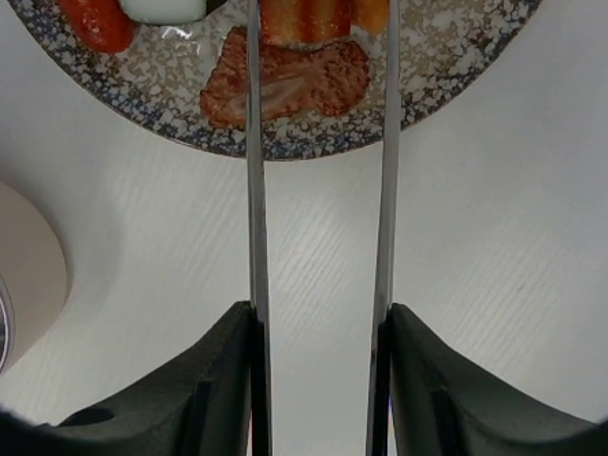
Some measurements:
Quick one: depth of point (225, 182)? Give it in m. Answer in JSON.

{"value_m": 0.289}

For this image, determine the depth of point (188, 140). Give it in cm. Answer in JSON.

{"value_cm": 26.2}

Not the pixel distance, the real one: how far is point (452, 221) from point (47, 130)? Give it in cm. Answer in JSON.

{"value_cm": 22.0}

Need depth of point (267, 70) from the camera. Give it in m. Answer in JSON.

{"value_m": 0.251}

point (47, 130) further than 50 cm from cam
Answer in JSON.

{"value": false}

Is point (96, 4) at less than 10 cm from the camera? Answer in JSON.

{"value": false}

